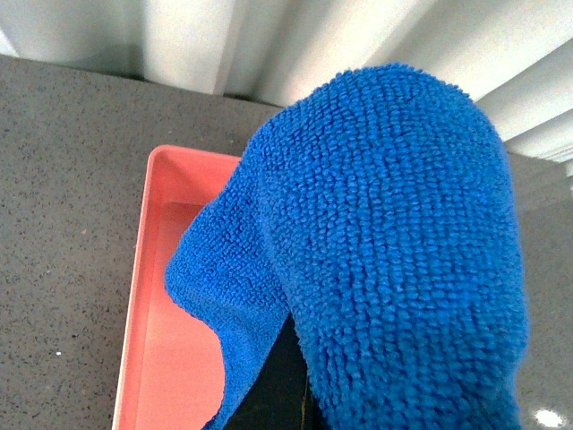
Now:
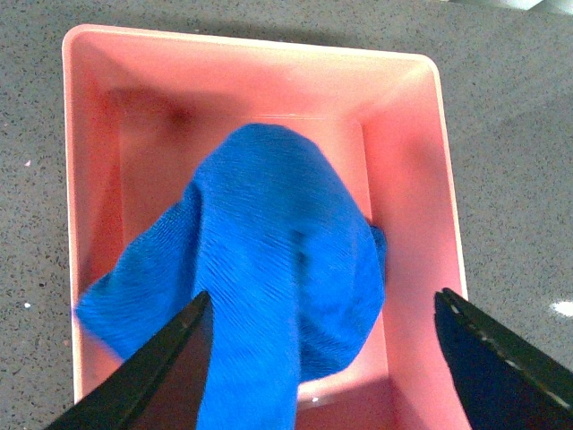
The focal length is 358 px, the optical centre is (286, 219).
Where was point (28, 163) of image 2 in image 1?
[84, 231]
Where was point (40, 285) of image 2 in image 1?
[73, 336]
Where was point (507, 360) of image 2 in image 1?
on the gripper
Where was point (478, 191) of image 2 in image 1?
hidden
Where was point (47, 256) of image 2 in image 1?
[83, 311]
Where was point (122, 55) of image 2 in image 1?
[185, 165]
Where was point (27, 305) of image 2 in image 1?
[58, 352]
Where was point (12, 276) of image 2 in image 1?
[51, 325]
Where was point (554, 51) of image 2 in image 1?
[513, 185]
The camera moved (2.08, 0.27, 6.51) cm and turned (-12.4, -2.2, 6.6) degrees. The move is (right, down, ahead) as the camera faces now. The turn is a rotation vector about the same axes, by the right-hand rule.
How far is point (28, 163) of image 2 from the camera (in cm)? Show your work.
Match in image 1: (84, 231)
Lens distortion: small
Corrected for the turn = (84, 231) rotated by (12.4, 2.2, -6.6) degrees = (98, 176)
Shift in x = 98 - 28 = 70 px
Pixels from centre = 98 - 286 = -188 px
Depth = (focal length * move right - pixels from centre * move ahead) / shift = (358 * 2.08 - (-188) * 6.51) / 70 = (744.64 - (-1223.88)) / 70 = 1968.52 / 70 = 28.1 cm
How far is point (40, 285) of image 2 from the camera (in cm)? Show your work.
Match in image 1: (73, 336)
Lens distortion: small
Corrected for the turn = (73, 336) rotated by (12.4, 2.2, -6.6) degrees = (111, 274)
Shift in x = 111 - 40 = 71 px
Pixels from centre = 111 - 286 = -175 px
Depth = (focal length * move right - pixels from centre * move ahead) / shift = (358 * 2.08 - (-175) * 6.51) / 71 = (744.64 - (-1139.25)) / 71 = 1883.89 / 71 = 26.5 cm
